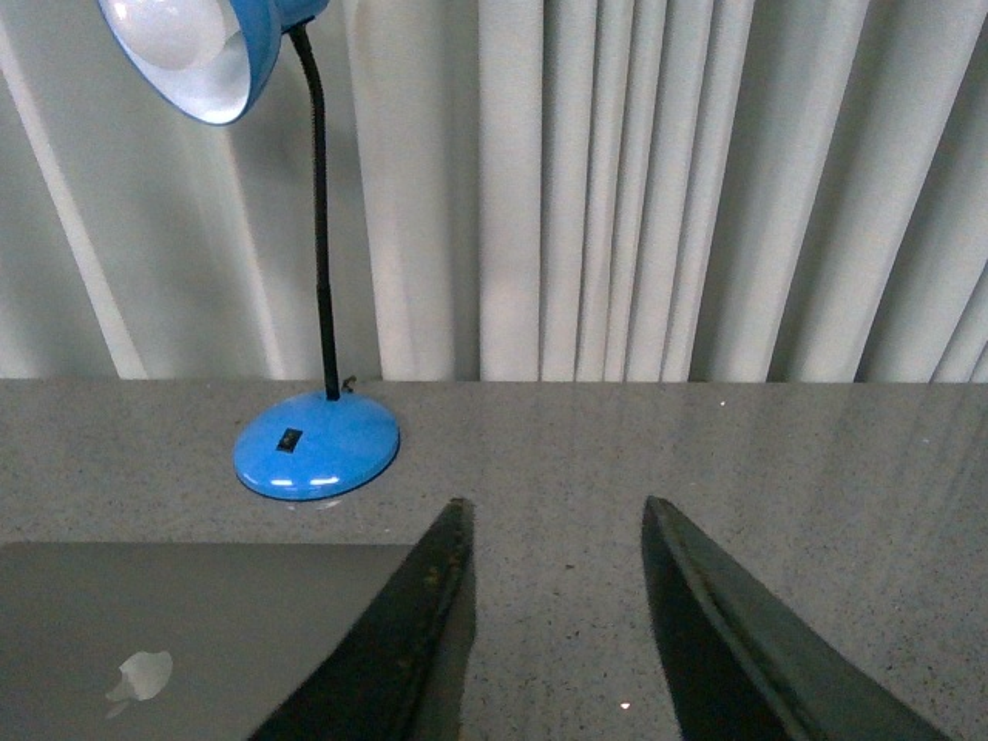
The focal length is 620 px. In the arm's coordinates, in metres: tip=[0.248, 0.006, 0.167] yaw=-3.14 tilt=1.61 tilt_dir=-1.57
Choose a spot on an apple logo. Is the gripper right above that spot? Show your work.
Apple logo: pixel (145, 672)
Spot straight below the gripper: below the picture
Offset right in the picture ≈ -0.214 m
Offset up in the picture ≈ 0.150 m
Picture right, in the arm's axes = (cos(yaw), sin(yaw)) = (cos(-3.14), sin(-3.14)) = (-1.000, -0.002)
Picture up, in the arm's axes = (-sin(yaw), cos(yaw)) = (0.002, -1.000)
Move = offset right · picture right + offset up · picture up = -0.214 · (-1.000, -0.002) + 0.150 · (0.002, -1.000) = (0.214, -0.150) m
Goal = tip + move = (0.248, 0.006) + (0.214, -0.150) = (0.462, -0.144) m
Distance to move = √(0.214² + (-0.150)²) = 0.261 m
Lined up (within 0.02 m)? 0.261 ≥ 0.02, so no
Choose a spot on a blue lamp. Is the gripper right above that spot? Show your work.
Blue lamp: pixel (207, 53)
Spot straight below the gripper: below the picture
Offset right in the picture ≈ -0.168 m
Offset up in the picture ≈ 0.306 m
Picture right, in the arm's axes = (cos(yaw), sin(yaw)) = (cos(-3.14), sin(-3.14)) = (-1.000, -0.002)
Picture up, in the arm's axes = (-sin(yaw), cos(yaw)) = (0.002, -1.000)
Move = offset right · picture right + offset up · picture up = -0.168 · (-1.000, -0.002) + 0.306 · (0.002, -1.000) = (0.169, -0.306) m
Goal = tip + move = (0.248, 0.006) + (0.169, -0.306) = (0.417, -0.300) m
Distance to move = √(0.169² + (-0.306)²) = 0.350 m
Lined up (within 0.02 m)? 0.350 ≥ 0.02, so no
